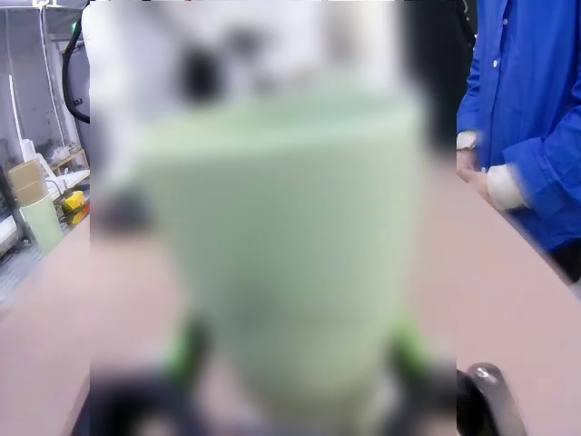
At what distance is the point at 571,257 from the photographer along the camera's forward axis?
0.431m

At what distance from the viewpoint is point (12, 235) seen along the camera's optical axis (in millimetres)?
642

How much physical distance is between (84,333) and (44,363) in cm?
4.9

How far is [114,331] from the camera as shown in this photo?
240mm

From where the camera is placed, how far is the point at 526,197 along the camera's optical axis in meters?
0.402

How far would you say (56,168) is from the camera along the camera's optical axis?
2.559 metres

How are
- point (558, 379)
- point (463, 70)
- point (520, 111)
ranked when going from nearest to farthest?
point (558, 379) < point (520, 111) < point (463, 70)

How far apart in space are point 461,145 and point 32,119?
381.8 centimetres

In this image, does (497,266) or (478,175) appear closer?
(497,266)

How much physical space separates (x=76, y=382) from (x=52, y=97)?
13.158 feet

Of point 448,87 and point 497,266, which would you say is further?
point 448,87

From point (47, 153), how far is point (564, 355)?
406.9cm

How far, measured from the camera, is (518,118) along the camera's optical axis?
1.452 ft

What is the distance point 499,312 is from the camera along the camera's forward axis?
20.8cm

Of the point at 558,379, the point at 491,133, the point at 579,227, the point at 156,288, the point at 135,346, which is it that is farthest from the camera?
the point at 491,133

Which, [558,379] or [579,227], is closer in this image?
[558,379]

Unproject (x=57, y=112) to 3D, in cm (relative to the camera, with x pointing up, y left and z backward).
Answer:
(130.5, 270.7, -296.1)

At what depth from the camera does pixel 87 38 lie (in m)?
0.706

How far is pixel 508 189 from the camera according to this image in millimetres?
432

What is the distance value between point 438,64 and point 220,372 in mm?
2264

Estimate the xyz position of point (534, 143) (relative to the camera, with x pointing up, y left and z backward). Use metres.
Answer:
(0.125, -0.365, -0.396)

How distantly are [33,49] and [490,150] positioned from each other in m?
4.097

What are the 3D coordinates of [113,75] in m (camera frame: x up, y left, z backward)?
(0.427, 0.510, -0.779)
